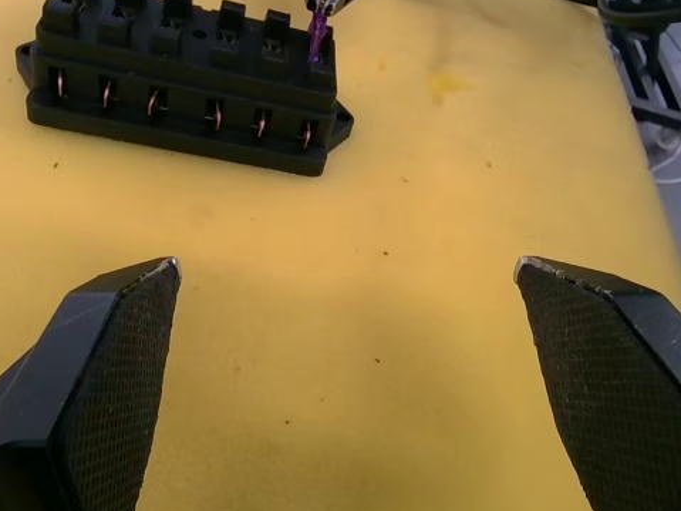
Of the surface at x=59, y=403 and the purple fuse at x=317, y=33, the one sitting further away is the purple fuse at x=317, y=33.
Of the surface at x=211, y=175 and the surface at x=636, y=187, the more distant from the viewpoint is the surface at x=636, y=187.
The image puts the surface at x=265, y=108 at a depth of 168 mm.
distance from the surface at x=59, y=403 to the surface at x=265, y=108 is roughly 125 mm
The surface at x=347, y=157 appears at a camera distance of 191 mm.
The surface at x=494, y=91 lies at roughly 235 mm from the camera.
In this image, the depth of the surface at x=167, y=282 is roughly 96 mm.
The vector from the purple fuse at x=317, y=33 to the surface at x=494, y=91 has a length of 96 mm.
